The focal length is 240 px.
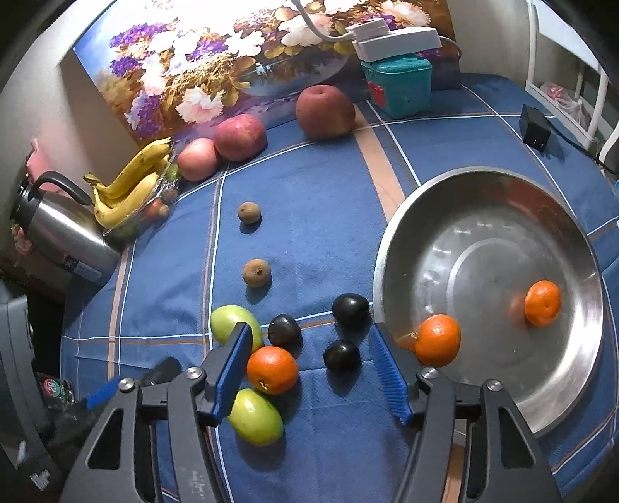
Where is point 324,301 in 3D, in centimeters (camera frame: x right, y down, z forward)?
(1.4, 3.0, 19.8)

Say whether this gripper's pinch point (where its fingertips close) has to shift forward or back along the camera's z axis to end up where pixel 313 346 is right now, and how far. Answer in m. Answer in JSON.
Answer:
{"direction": "forward", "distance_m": 0.057}

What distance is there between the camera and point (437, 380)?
6.8cm

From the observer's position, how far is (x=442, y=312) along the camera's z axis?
16.4 cm

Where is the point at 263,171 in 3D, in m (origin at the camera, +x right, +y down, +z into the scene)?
(-0.060, -0.125, 0.293)

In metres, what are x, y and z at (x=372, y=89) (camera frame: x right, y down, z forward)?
(0.091, -0.252, 0.262)

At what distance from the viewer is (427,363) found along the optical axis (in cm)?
13.4

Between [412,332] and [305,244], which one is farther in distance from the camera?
[305,244]

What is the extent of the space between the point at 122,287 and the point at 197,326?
8.54 inches

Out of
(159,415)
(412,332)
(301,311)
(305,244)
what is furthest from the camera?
(305,244)

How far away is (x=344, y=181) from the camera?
243mm

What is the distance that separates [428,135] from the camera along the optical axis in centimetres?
23.6

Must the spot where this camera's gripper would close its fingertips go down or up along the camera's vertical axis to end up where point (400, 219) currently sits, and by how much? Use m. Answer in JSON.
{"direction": "up", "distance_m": 0.072}

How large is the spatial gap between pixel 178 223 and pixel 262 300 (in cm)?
20.2

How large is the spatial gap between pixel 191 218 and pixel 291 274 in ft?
0.625

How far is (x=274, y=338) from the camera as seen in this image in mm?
182

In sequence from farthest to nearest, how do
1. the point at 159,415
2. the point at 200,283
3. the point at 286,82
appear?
the point at 286,82, the point at 200,283, the point at 159,415

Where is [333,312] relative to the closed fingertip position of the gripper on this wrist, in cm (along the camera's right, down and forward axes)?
(1.8, 0.0, 5.2)

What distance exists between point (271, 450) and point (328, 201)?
24.5cm

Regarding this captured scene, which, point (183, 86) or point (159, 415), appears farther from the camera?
point (183, 86)

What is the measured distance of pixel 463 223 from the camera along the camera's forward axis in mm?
183

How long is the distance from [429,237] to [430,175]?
0.079 meters

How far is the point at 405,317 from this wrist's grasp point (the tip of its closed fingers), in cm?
8.0

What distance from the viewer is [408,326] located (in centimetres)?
16.3

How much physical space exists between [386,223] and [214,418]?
0.657 ft

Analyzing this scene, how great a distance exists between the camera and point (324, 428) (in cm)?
15.5

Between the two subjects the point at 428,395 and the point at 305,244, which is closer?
the point at 428,395
